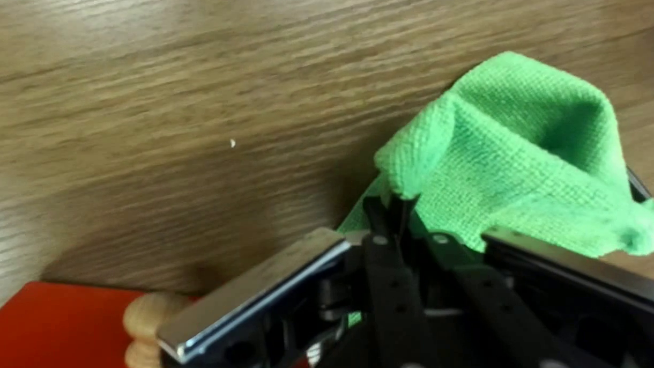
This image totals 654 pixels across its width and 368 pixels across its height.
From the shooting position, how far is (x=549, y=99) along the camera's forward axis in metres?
0.18

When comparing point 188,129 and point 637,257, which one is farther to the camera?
point 637,257

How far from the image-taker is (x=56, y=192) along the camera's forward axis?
167 mm

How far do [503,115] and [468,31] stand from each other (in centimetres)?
4.2

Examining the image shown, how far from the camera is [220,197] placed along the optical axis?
0.18 meters

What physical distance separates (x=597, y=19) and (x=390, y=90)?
0.11 meters

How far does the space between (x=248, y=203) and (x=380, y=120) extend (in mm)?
73

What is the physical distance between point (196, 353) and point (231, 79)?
11.8cm

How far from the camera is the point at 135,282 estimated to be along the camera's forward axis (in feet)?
0.60

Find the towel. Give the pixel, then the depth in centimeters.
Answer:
(518, 165), 16.3 centimeters

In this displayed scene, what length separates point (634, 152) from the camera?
0.22 meters

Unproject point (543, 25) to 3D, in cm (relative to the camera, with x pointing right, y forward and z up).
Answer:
(10.4, 18.8, 7.6)

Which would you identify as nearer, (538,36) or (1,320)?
(1,320)

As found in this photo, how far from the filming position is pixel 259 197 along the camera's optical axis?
7.22 inches

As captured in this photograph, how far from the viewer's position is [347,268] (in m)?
0.12

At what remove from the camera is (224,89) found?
168mm

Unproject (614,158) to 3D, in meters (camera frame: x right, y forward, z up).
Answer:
(0.126, 0.173, 0.011)

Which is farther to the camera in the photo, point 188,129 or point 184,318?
point 188,129
